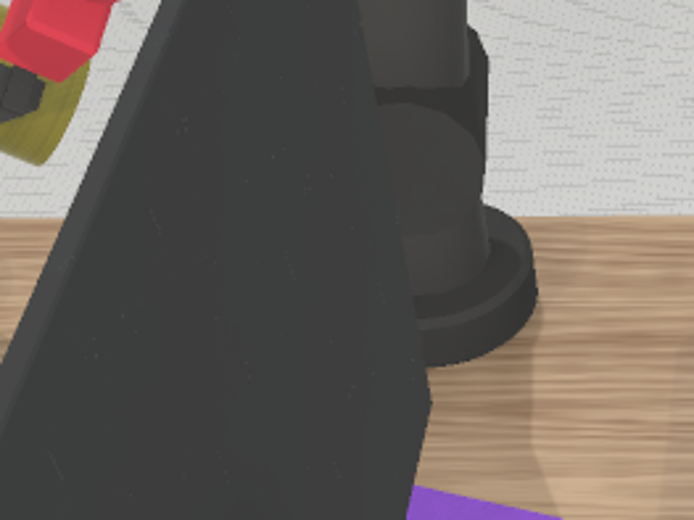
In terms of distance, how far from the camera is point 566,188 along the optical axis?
2.75 meters

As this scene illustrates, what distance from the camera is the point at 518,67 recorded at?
2.96 meters

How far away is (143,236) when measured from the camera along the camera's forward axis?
0.66m

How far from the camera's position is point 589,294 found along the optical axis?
4.127 feet

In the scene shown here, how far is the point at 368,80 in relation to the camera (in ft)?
3.00

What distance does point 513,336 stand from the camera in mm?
1234

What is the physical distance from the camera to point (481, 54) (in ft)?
3.96

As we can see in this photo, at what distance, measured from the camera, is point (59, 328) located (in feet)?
1.94
